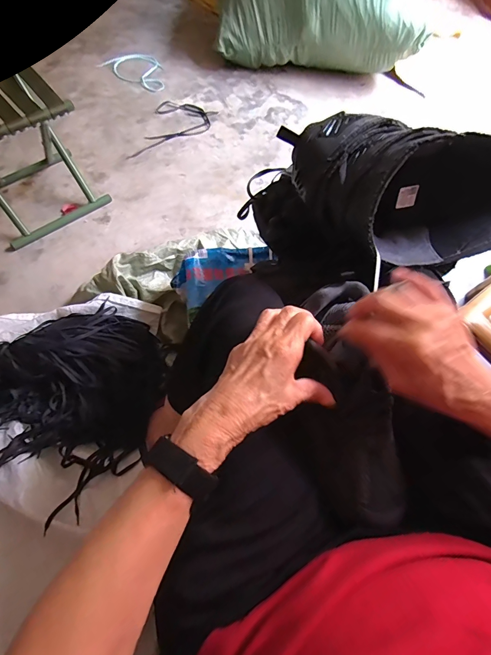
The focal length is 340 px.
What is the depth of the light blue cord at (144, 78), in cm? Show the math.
Edges: (102, 63), (164, 88)
True span: about 26.2 cm
Span in pixels = sqrt((164 - 102)^2 + (88 - 63)^2) = 67 px
Depth = focal length * true span / span in pixels = 340 * 26.2 / 67 = 133.0 cm
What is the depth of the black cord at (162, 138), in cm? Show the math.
Edges: (129, 157), (209, 128)
True span: about 30.1 cm
Span in pixels = sqrt((209 - 129)^2 + (157 - 128)^2) = 85 px
Depth = focal length * true span / span in pixels = 340 * 30.1 / 85 = 120.4 cm
